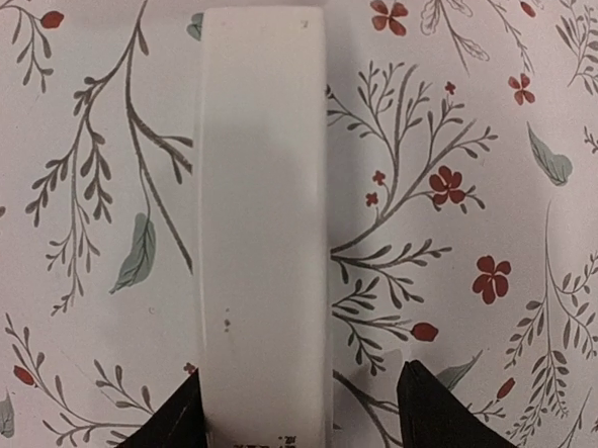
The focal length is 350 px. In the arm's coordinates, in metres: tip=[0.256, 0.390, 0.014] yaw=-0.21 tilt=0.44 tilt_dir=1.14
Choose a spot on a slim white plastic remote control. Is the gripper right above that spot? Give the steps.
Slim white plastic remote control: at (265, 359)
Where the gripper would land: (308, 381)
Error right in the picture: about -0.011 m
Error up in the picture: about 0.019 m
Picture right, in the arm's axes = (cos(yaw), sin(yaw)) = (cos(-0.21), sin(-0.21)) = (0.978, -0.208)
Picture up, in the arm's axes = (-sin(yaw), cos(yaw)) = (0.208, 0.978)
Move = error right * picture right + error up * picture up = -0.011 * (0.978, -0.208) + 0.019 * (0.208, 0.978) = (-0.007, 0.021) m
Goal = tip + move = (0.256, 0.390) + (-0.007, 0.021) = (0.249, 0.411) m
Length of the move = sqrt((-0.007)^2 + 0.021^2) = 0.022 m
Lined up (within 0.02 m)? 0.022 >= 0.02, so no
